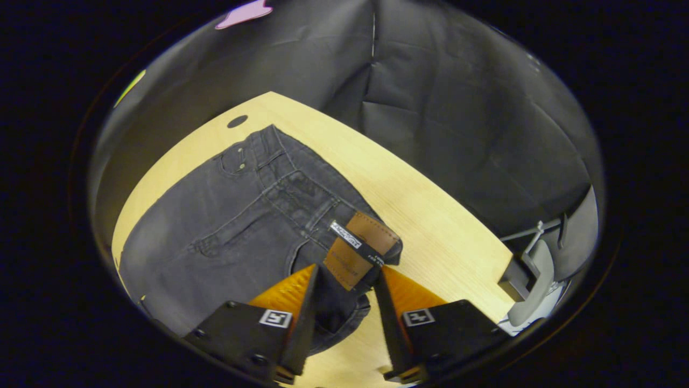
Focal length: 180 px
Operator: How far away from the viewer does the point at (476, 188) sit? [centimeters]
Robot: approx. 71.4 cm
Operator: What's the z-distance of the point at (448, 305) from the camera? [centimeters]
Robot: approx. 5.9 cm
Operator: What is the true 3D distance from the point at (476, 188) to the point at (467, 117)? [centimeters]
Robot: approx. 43.3 cm
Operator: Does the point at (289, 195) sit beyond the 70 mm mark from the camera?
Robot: yes
